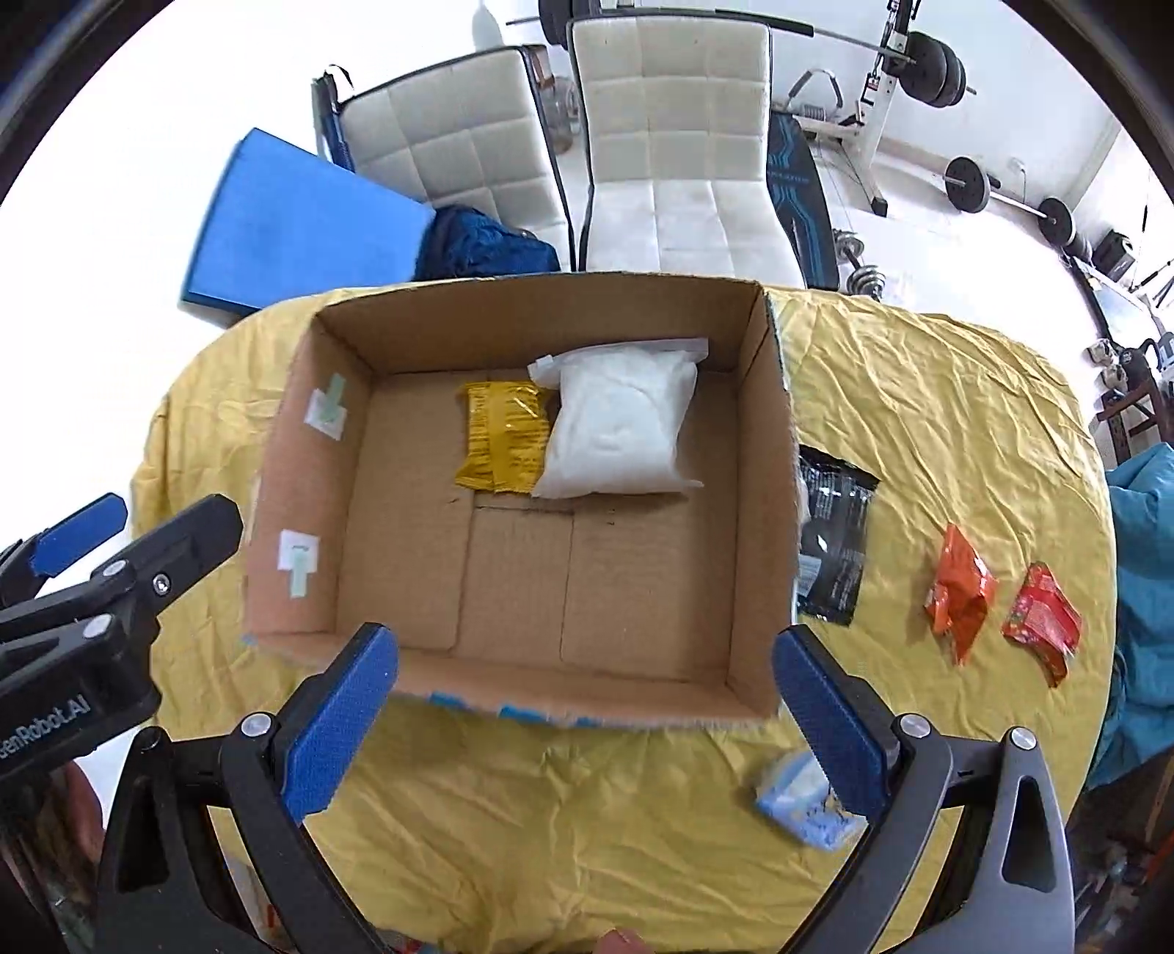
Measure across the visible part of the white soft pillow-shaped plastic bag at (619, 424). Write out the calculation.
Real span ~ 10.0 cm
Opposite edges: (618, 344), (620, 493)
Span in pixels = sqrt((620 - 618)**2 + (493 - 344)**2) = 149 px
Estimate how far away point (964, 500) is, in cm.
28.2
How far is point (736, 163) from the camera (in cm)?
71.9
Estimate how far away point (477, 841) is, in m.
0.28
